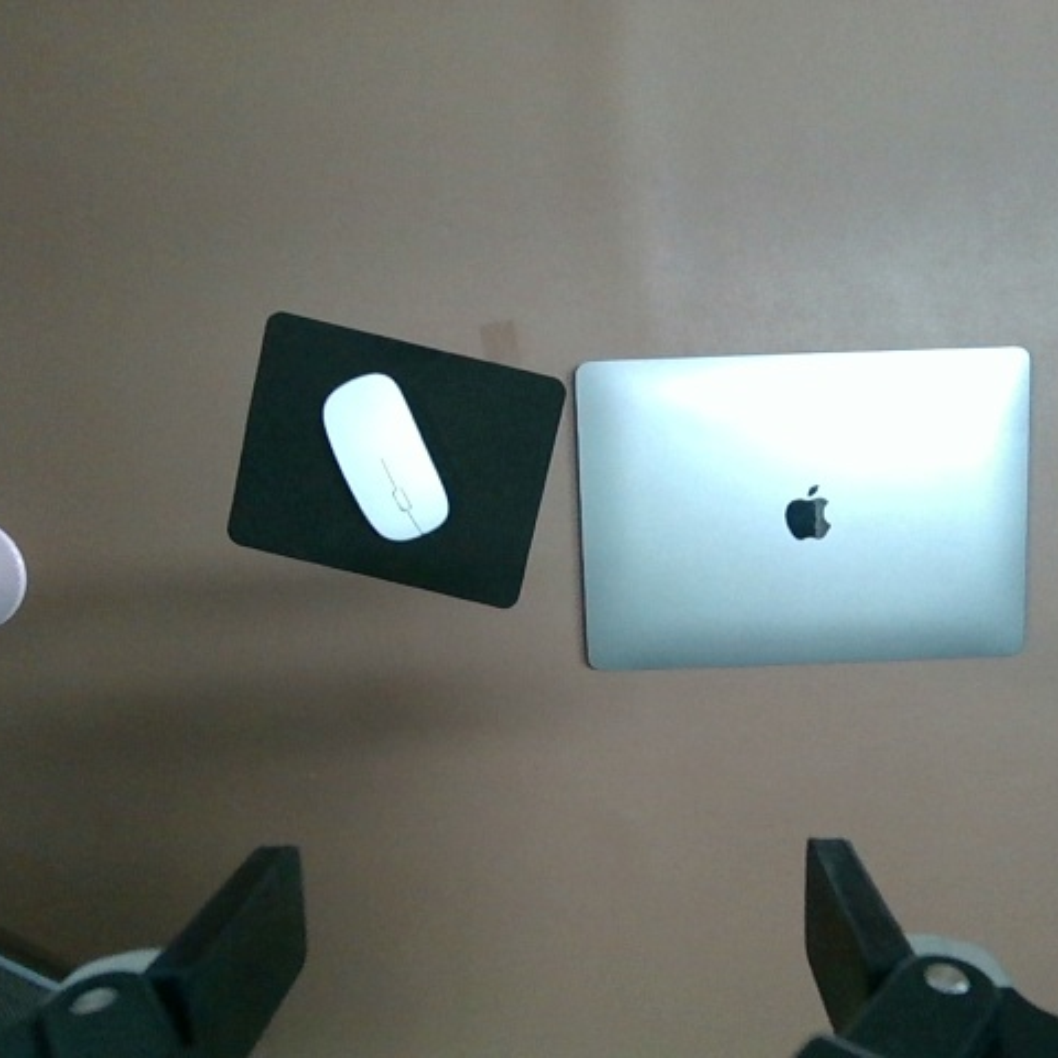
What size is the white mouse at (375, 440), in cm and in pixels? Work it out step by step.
Actual span: about 11.3 cm
Edges: (349, 380), (418, 537)
Span in pixels = sqrt((418 - 349)^2 + (537 - 380)^2) = 171 px
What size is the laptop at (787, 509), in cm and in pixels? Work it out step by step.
Actual span: about 30.3 cm
Edges: (581, 516), (1026, 501)
Span in pixels = sqrt((1026 - 581)^2 + (516 - 501)^2) = 445 px
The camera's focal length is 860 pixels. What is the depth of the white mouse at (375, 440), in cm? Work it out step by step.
Depth = focal length * actual span / span in pixels = 860 * 11.3 / 171 = 56.8 cm
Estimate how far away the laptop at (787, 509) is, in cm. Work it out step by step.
Depth = focal length * actual span / span in pixels = 860 * 30.3 / 445 = 58.6 cm
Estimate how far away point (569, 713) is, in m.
0.604
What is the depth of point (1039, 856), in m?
0.615
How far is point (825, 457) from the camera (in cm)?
57.6
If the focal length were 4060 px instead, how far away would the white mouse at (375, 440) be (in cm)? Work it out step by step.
Depth = focal length * actual span / span in pixels = 4060 * 11.3 / 171 = 268.3 cm
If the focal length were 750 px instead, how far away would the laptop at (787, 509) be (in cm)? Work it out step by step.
Depth = focal length * actual span / span in pixels = 750 * 30.3 / 445 = 51.1 cm
